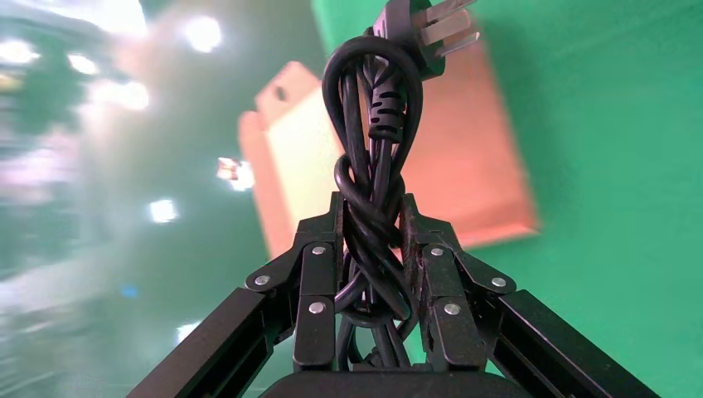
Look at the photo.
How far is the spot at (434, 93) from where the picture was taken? 44.9cm
